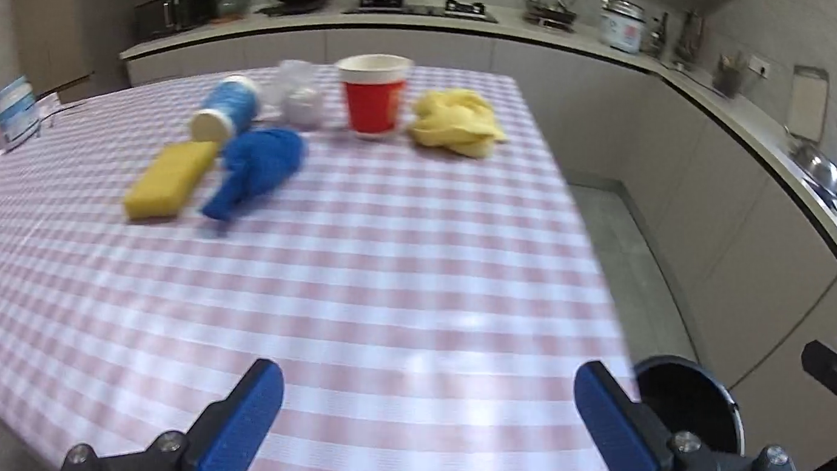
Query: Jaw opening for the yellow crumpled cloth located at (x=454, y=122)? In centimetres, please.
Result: Close to 9.9 centimetres.
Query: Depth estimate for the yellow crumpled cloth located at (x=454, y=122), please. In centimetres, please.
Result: It's 34.4 centimetres away.
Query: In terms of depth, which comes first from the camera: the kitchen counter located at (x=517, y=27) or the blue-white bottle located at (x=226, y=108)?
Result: Looks like the blue-white bottle.
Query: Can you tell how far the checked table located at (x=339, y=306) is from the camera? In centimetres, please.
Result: The checked table located at (x=339, y=306) sits about 22.2 centimetres away.
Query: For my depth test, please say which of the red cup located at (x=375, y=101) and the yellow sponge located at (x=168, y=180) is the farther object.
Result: The farther one is the red cup.
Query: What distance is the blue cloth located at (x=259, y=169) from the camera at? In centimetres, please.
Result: About 26.7 centimetres.
